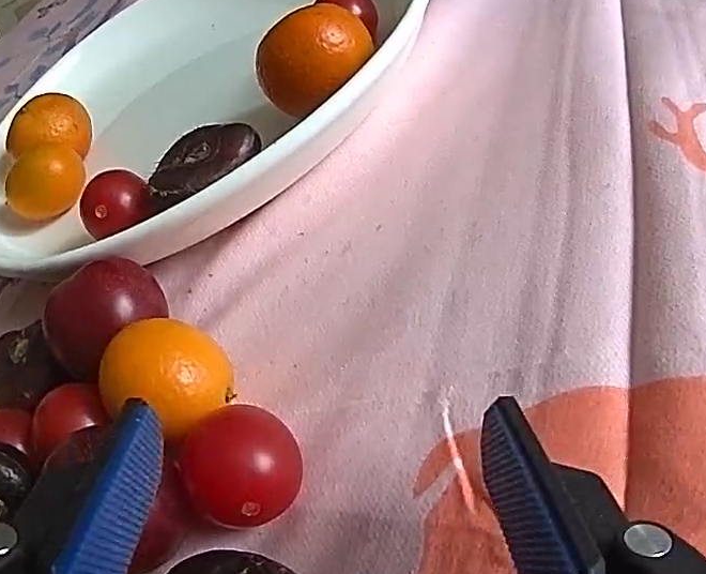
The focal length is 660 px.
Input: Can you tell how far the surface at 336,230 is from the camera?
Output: Its depth is about 8.5 inches.
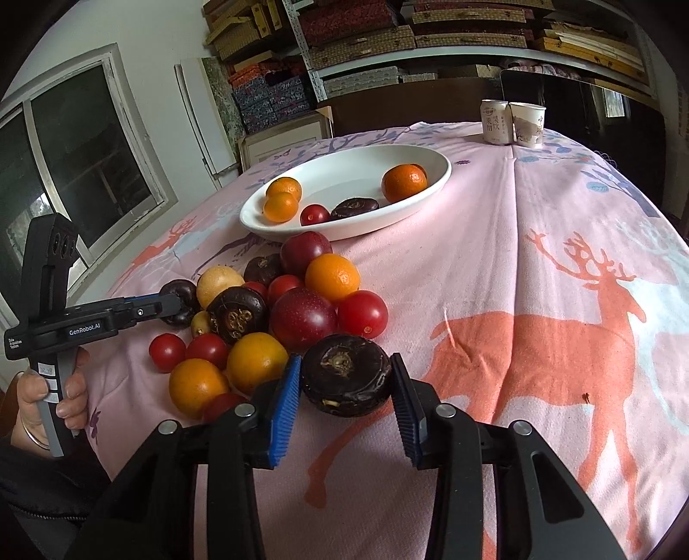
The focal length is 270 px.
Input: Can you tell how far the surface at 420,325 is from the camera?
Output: Its depth is about 6.0 inches.
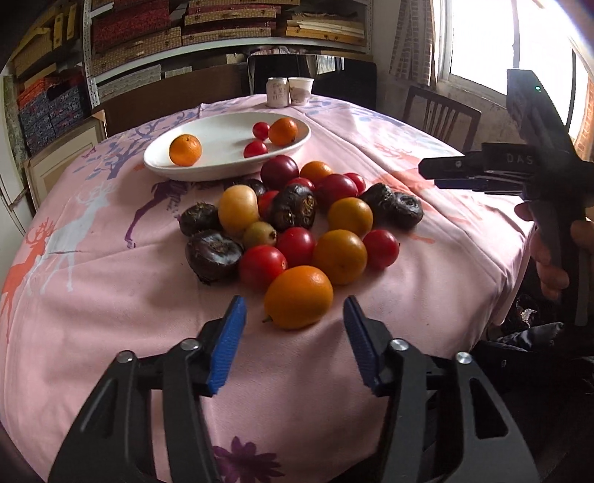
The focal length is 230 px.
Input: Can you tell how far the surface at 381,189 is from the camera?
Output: Its depth is about 7.7 inches.
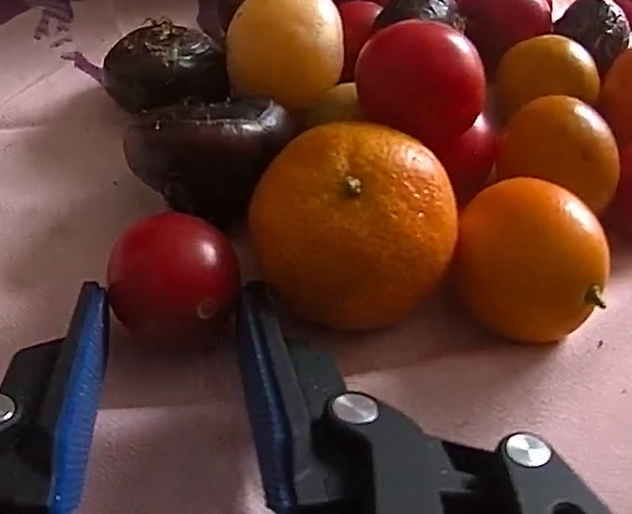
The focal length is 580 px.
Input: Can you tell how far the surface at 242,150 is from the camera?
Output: Its depth is about 5.1 inches.
